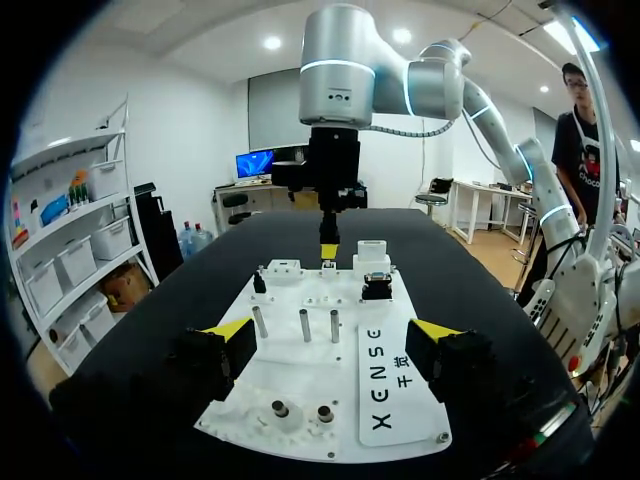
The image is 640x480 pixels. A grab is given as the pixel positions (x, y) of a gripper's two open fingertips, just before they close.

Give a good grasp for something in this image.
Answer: [[249, 295], [273, 290]]

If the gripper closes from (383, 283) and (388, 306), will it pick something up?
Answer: Yes

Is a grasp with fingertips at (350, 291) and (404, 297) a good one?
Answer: Yes

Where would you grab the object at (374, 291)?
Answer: [[357, 295], [395, 293]]

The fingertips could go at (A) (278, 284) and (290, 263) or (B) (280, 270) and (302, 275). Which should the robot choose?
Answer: A

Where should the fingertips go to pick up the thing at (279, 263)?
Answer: [[260, 272], [308, 273]]

